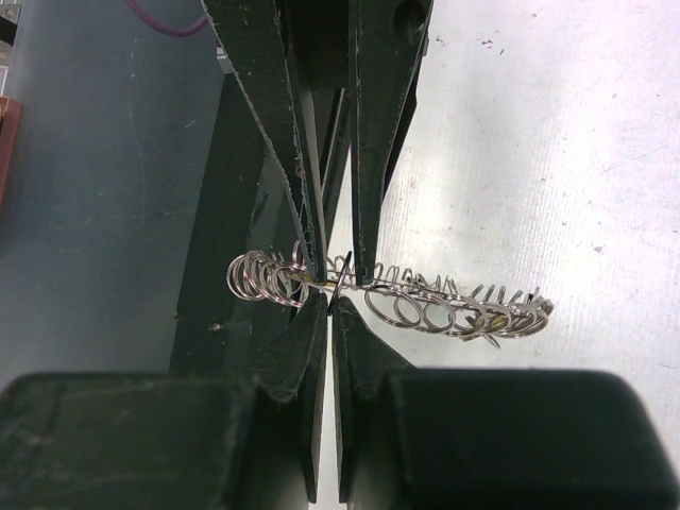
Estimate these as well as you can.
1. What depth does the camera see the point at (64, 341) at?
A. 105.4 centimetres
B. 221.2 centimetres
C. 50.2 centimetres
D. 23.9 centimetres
C.
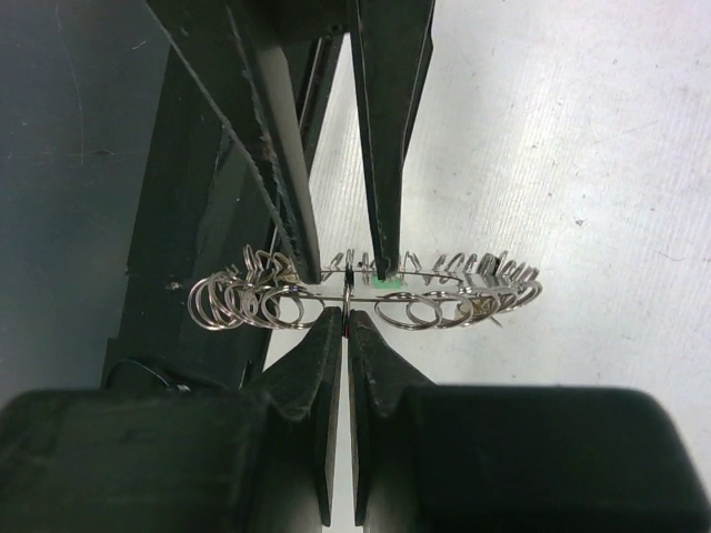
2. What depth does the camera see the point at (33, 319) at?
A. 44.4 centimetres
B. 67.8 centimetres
A.
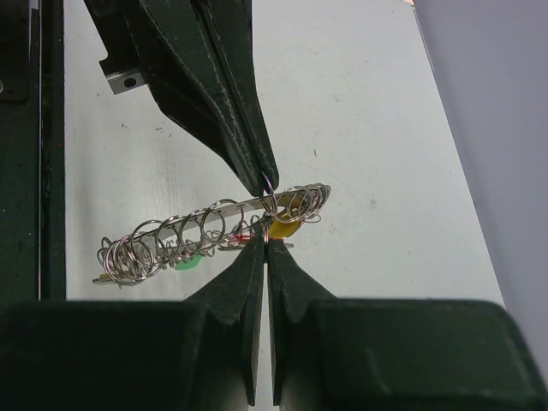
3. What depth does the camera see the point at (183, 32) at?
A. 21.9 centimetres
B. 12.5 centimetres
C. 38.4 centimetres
B.
